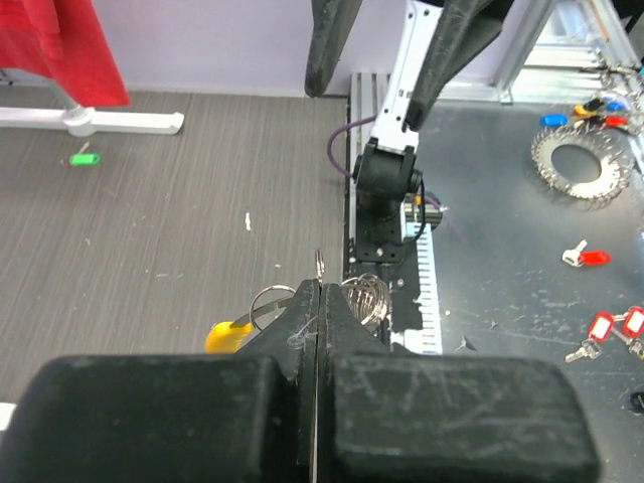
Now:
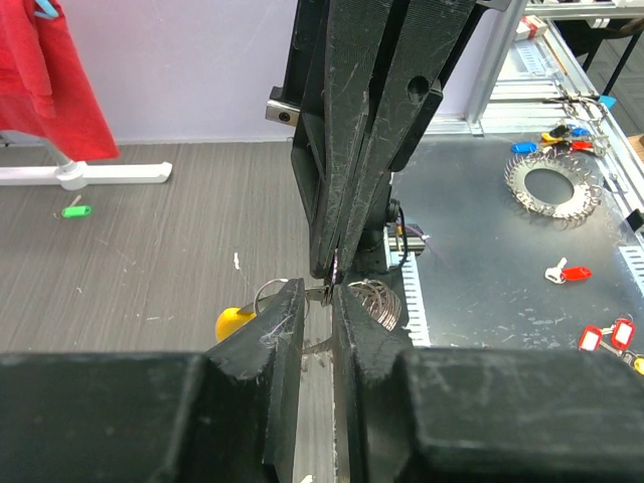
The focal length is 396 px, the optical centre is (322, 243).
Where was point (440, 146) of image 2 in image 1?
[465, 113]
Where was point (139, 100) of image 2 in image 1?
[150, 42]
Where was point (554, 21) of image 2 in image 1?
out of view
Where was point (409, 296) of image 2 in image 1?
[421, 269]
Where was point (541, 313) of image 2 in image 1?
[555, 295]
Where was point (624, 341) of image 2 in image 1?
[635, 329]
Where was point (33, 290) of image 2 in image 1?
[41, 238]
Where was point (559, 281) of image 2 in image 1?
[577, 264]
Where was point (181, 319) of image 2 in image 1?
[190, 277]
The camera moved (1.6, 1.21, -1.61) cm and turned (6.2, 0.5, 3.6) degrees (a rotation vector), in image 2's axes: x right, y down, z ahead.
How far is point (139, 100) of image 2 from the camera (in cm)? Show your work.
Match in image 1: (150, 42)
Lens distortion: small
Without the rotation = (150, 42) rotated by (-6.2, -0.5, -3.6) degrees = (143, 103)
Shift in x = 143 − 139 = 4 px, too small to triangulate
Depth ≈ 76.2 cm
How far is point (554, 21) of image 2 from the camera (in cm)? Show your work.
Match in image 1: out of view, so can't triangulate
Depth ≈ 105.5 cm
